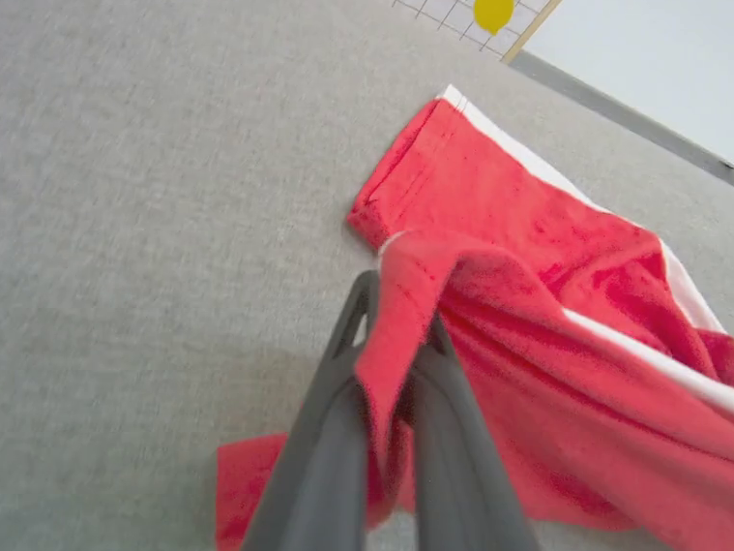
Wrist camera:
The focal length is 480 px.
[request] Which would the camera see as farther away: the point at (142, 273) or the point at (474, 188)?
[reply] the point at (474, 188)
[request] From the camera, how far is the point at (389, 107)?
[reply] ~11 in
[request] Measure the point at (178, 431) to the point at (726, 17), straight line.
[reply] ~50 in
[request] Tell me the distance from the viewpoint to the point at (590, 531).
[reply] ~9 in
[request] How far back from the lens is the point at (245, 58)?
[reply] ~9 in
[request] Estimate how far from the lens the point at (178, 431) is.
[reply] ~6 in
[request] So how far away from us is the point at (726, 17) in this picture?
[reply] ~37 in
